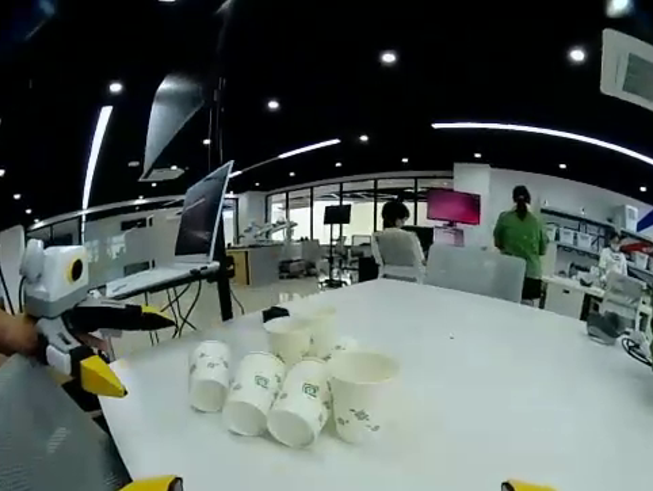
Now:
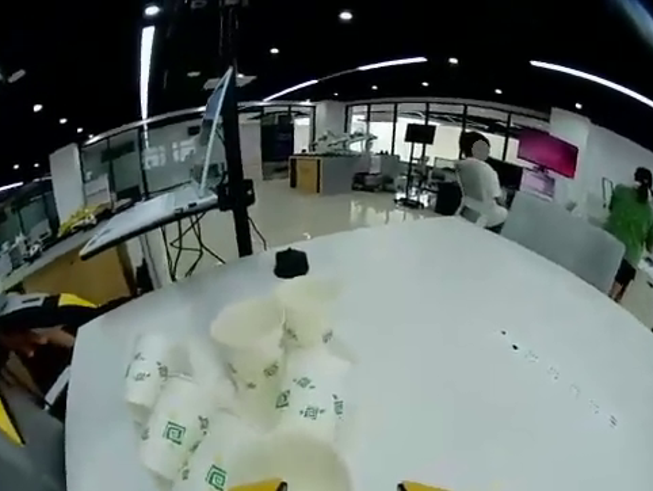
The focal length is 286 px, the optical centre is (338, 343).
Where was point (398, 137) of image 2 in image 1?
[317, 221]
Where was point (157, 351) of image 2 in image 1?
[216, 352]
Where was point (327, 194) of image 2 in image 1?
[256, 285]
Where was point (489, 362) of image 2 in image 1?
[438, 347]
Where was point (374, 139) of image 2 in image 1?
[295, 225]
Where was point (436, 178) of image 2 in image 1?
[356, 255]
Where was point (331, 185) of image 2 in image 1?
[259, 275]
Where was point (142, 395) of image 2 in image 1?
[217, 377]
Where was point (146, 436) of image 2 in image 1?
[241, 387]
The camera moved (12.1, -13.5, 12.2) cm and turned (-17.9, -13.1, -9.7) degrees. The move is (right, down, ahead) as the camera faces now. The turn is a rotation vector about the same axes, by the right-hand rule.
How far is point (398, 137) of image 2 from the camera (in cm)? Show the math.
Match in image 1: (317, 221)
Lens distortion: too large to triangulate
Depth ≈ 418.0 cm
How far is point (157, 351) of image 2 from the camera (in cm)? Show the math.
Match in image 1: (216, 352)
Lens distortion: too large to triangulate
Depth ≈ 25.5 cm
